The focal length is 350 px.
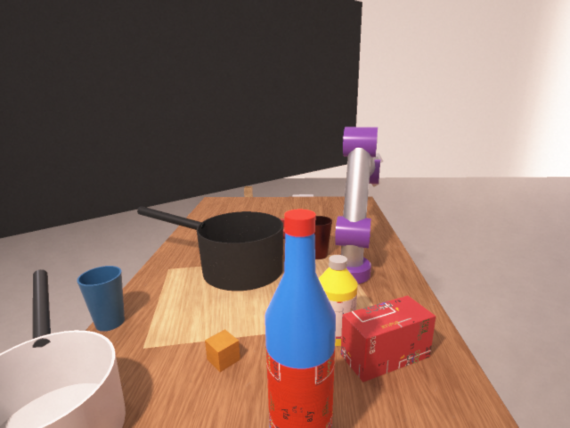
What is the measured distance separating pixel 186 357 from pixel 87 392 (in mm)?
144

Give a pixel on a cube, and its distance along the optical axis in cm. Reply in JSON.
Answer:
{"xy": [223, 349], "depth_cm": 54.1}

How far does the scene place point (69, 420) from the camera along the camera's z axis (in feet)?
1.233

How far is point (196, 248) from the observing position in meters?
0.978

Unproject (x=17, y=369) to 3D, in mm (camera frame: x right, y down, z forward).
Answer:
(-363, 211, 477)

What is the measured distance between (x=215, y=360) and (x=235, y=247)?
241 millimetres

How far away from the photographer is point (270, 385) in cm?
38.7

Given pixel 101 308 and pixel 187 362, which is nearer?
pixel 187 362

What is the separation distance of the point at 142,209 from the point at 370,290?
0.574 metres

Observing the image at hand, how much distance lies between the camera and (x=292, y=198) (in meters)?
1.402

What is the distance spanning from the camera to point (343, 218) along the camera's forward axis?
2.549 feet

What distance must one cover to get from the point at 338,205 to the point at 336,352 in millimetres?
778

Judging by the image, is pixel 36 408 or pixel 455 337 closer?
pixel 36 408

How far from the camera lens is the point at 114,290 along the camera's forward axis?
628 mm

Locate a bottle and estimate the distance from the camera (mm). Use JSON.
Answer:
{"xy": [300, 335], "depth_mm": 341}

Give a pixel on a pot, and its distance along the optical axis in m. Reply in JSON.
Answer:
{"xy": [235, 258], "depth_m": 0.737}

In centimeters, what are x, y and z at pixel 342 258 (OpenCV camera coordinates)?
(9.5, 7.3, 58.3)

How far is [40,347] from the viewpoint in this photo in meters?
0.491

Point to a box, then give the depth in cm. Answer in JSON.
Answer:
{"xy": [386, 337], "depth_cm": 51.4}

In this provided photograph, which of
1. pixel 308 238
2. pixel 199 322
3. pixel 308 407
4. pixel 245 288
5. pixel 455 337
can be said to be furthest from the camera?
pixel 245 288

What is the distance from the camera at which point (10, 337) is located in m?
1.955
